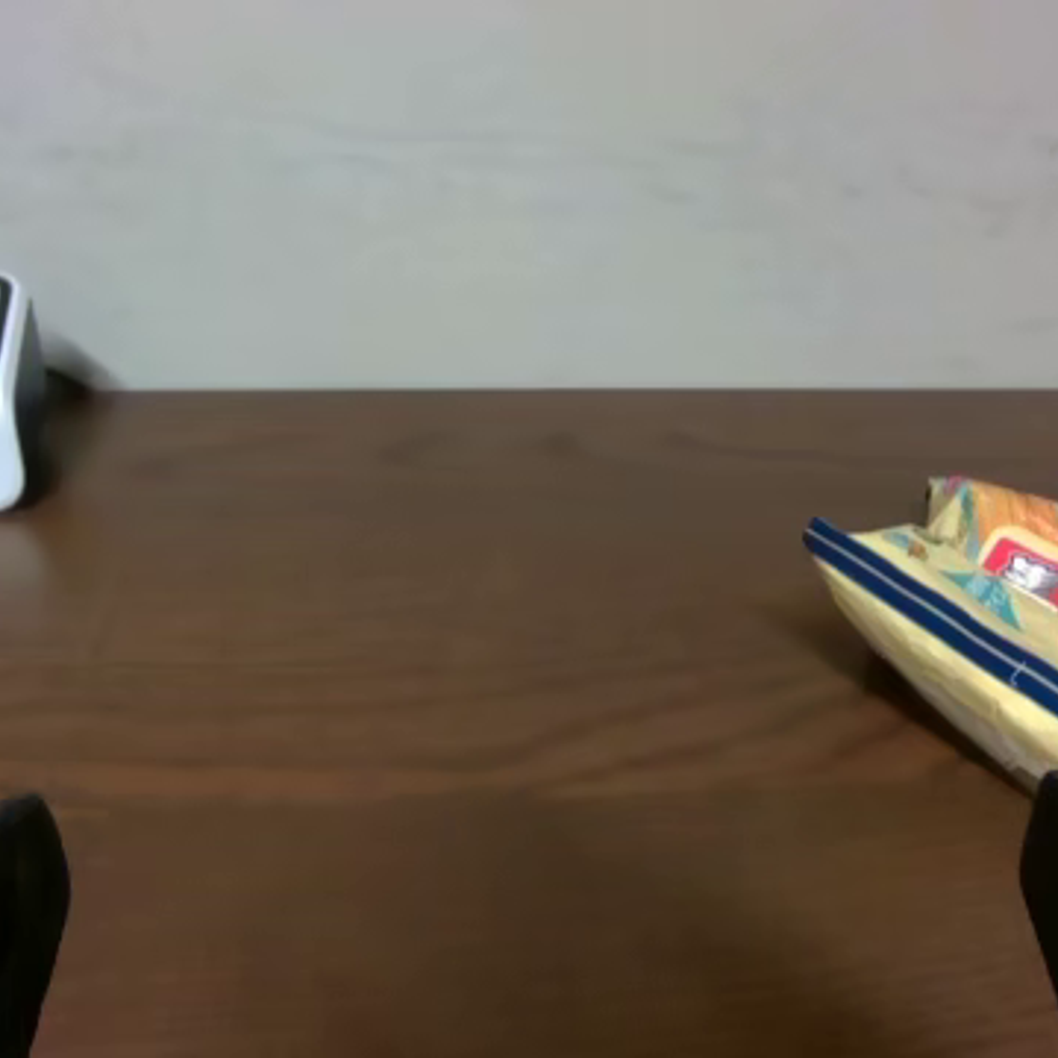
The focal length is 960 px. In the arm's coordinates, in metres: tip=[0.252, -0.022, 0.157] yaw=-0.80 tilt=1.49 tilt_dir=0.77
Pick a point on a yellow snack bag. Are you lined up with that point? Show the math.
Yellow snack bag: at (1033, 618)
Where the gripper would land if it went straight down: below the picture
Error right in the picture ≈ 0.179 m
Error up in the picture ≈ 0.209 m
Picture right, in the arm's axes = (cos(yaw), sin(yaw)) = (cos(-0.80), sin(-0.80)) = (0.697, -0.717)
Picture up, in the arm's axes = (-sin(yaw), cos(yaw)) = (0.717, 0.697)
Move = error right · picture right + error up · picture up = 0.179 · (0.697, -0.717) + 0.209 · (0.717, 0.697) = (0.275, 0.017) m
New position = tip + move = (0.252, -0.022) + (0.275, 0.017) = (0.527, -0.005) m
Length of the move = √(0.275² + 0.017²) = 0.276 m
Lined up (within 0.02 m)? 0.276 ≥ 0.02, so no
